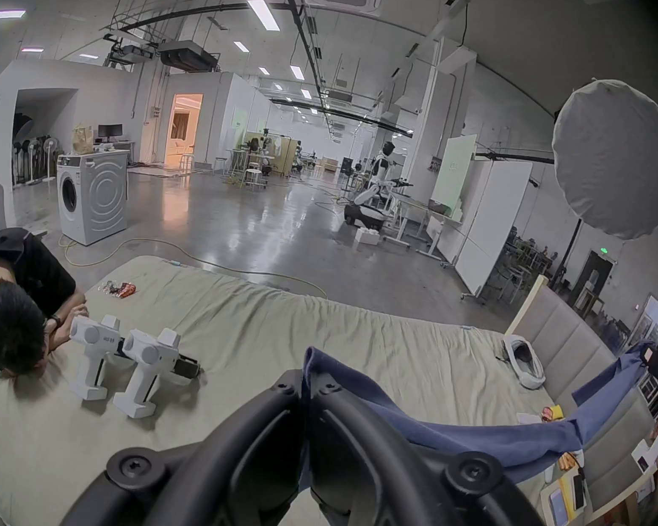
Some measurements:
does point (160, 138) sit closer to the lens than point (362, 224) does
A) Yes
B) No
B
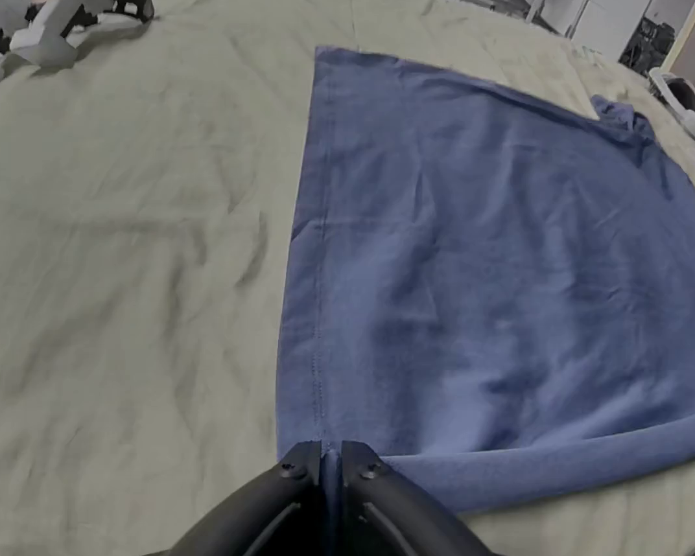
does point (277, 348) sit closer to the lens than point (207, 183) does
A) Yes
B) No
A
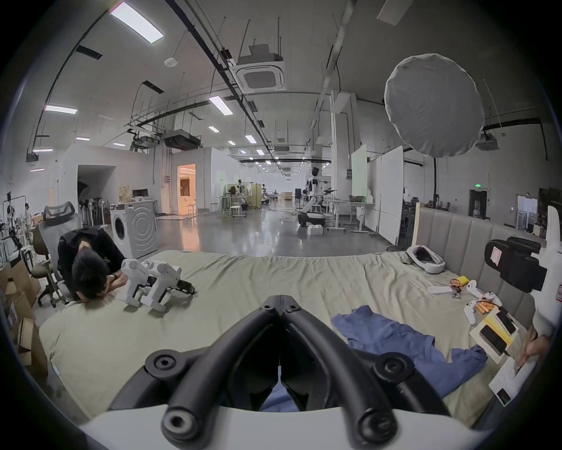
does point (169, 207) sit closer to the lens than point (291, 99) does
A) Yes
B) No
B
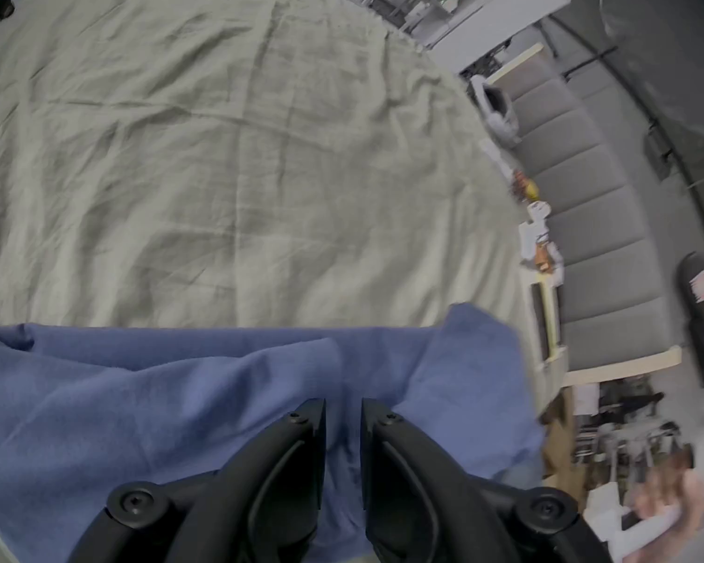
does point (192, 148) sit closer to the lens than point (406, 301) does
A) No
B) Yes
B
